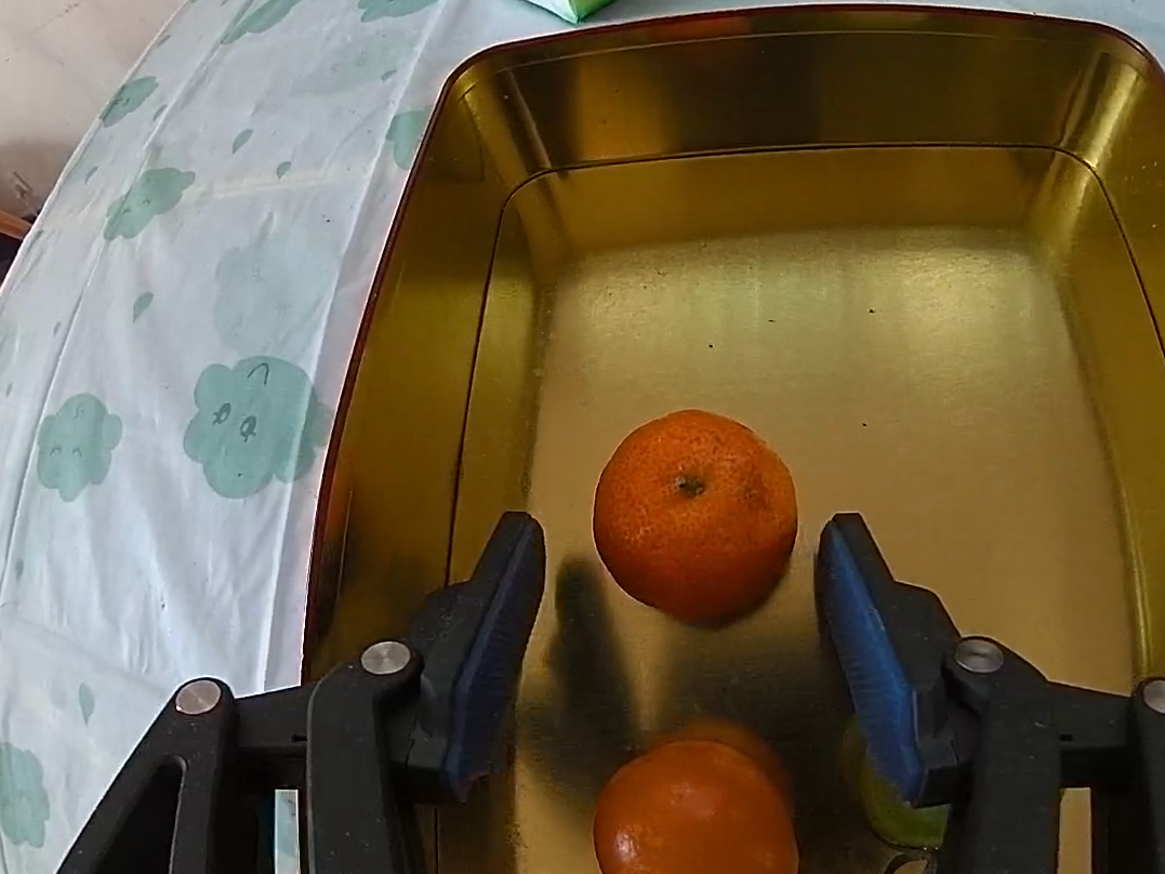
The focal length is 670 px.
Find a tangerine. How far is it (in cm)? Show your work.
Location: (694, 511)
Edges: (602, 469), (788, 562)
Size in the image = √((788 - 602)² + (562 - 469)²) = 208 px
Actual size ≈ 3.7 cm
Depth = focal length · actual size / size in the image = 670 · 3.7 / 208 = 11.9 cm
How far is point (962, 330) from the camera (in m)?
0.150
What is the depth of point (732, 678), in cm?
12.2
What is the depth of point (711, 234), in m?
0.171
